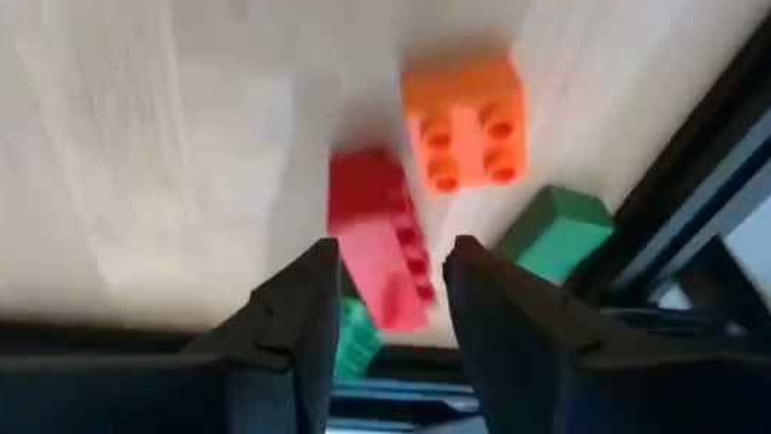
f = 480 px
Suppose each object is pasted where the other one was. Is the short green block at 562,227 now to the left or right of the red block at 374,227?
=> left
To find the red block at 374,227 in the image after spotting the short green block at 562,227, should I look left or right?
=> left
With a gradient filter shading the upper part of the frame, which of the orange block at 462,98 or the short green block at 562,227 receives heavier shading?
=> the orange block
After mirroring the image top-to-bottom, which would appear higher, the red block at 374,227 or the orange block at 462,98?
=> the red block
